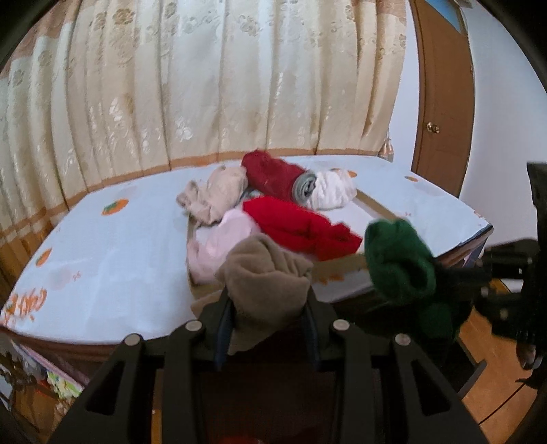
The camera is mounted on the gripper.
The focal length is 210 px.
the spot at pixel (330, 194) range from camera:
33.6 cm
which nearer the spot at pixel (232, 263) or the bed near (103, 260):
the spot at pixel (232, 263)
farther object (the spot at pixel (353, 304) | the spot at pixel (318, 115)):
the spot at pixel (318, 115)
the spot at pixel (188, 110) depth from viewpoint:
51.2 cm
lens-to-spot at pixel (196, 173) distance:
57.0 cm
